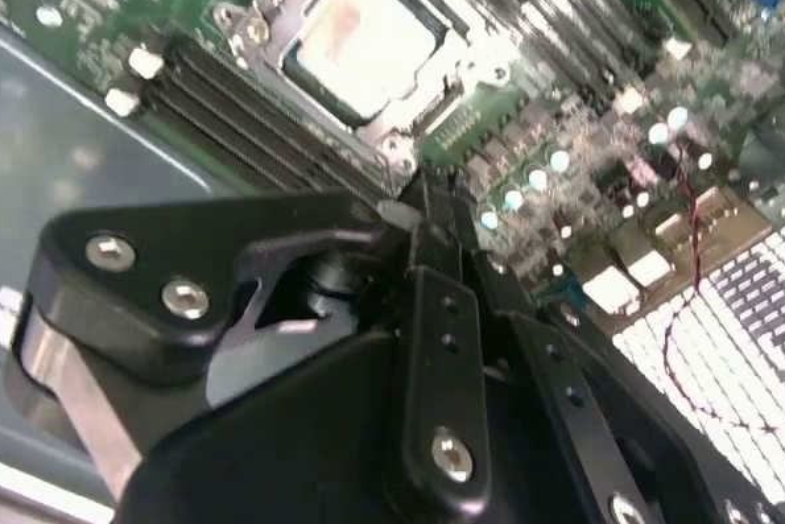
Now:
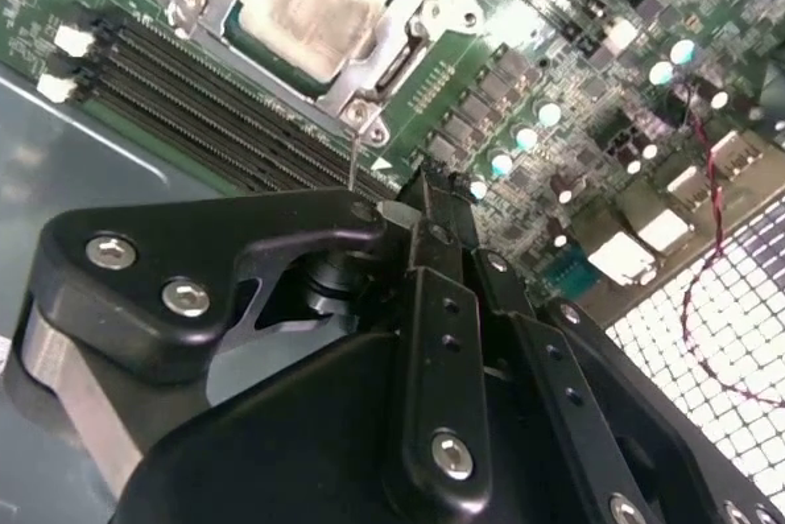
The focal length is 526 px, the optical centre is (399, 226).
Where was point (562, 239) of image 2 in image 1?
[559, 268]
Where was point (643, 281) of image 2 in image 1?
[628, 312]
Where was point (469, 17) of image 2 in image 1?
[498, 71]
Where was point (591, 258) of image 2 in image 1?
[584, 286]
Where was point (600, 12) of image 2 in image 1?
[612, 78]
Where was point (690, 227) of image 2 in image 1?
[672, 267]
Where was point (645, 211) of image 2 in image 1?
[634, 250]
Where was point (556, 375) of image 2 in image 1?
on the gripper
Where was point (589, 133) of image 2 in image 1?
[591, 177]
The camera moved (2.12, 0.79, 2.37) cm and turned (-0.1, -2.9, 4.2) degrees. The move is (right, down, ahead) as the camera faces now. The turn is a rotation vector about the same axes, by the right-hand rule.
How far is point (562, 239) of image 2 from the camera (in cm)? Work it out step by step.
In image 1: (559, 268)
Lens distortion: small
Corrected for the turn = (559, 268) rotated by (0.1, 2.9, -4.2) degrees = (591, 255)
Disparity in x = 591 - 562 = 29 px
Pixels from centre = 591 - 399 = 192 px
Depth = (focal length · move right - pixels from centre · move ahead) / disparity = (526 · 2.12 - 192 · 2.37) / 29 = (1115.12 - 455.04) / 29 = 660.08 / 29 = 22.8 cm
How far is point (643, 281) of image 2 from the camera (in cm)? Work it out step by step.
In image 1: (628, 312)
Lens distortion: small
Corrected for the turn = (628, 312) rotated by (0.1, 2.9, -4.2) degrees = (666, 295)
Disparity in x = 666 - 643 = 23 px
Pixels from centre = 666 - 399 = 267 px
Depth = (focal length · move right - pixels from centre · move ahead) / disparity = (526 · 2.12 - 267 · 2.37) / 23 = (1115.12 - 632.79) / 23 = 482.33 / 23 = 21.0 cm
